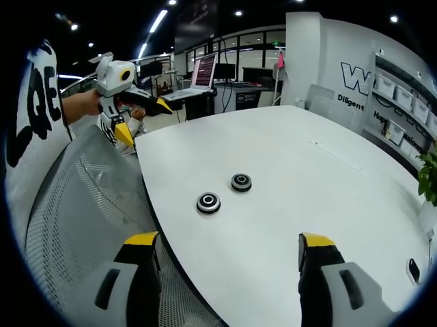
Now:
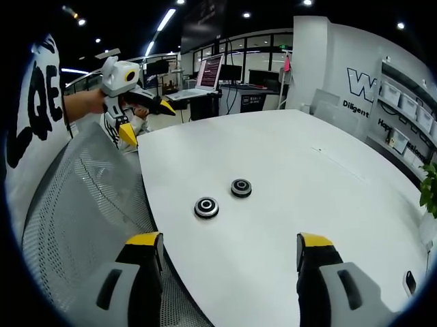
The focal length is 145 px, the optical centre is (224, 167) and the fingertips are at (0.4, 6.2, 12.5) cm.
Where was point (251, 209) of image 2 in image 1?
[252, 203]
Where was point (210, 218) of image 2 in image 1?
[212, 213]
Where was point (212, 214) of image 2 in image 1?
[213, 209]
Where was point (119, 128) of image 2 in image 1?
[115, 128]
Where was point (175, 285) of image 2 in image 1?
[181, 283]
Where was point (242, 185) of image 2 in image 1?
[242, 180]
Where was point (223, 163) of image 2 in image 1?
[222, 160]
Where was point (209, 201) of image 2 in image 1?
[210, 196]
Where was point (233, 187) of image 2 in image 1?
[233, 181]
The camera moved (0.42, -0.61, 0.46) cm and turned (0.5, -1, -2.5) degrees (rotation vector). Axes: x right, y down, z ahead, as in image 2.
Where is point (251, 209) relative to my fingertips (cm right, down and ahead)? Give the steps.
In image 1: (252, 203)
Lens distortion: small
With the camera's turn undone = (252, 203) rotated by (-0.5, 1, 2.5) degrees = (253, 206)
Parallax in y = 206 - 209 = -3 px, too small to triangulate
Depth by eye ~ 26.6 cm
Right of the camera ~ 5.1 cm
Down from the camera ~ 8.1 cm
From the fingertips = (right, down, depth) - fingertips = (5.1, 8.1, 26.6) - (0.4, 6.2, 12.5) = (4.7, 1.9, 14.1) cm
Between the fingers? no
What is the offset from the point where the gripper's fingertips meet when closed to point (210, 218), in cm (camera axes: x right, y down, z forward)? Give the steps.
In image 1: (212, 213)
Lens distortion: small
With the camera's turn undone = (212, 213) rotated by (-0.5, 1, 2.5) degrees = (212, 214)
Parallax in y = 214 - 218 = -4 px, too small to triangulate
Depth by eye ~ 24.6 cm
Right of the camera ~ -2.6 cm
Down from the camera ~ 9.1 cm
From the fingertips = (right, down, depth) - fingertips = (-2.6, 9.1, 24.6) - (0.4, 6.2, 12.5) = (-3.0, 2.9, 12.1) cm
Between the fingers? no
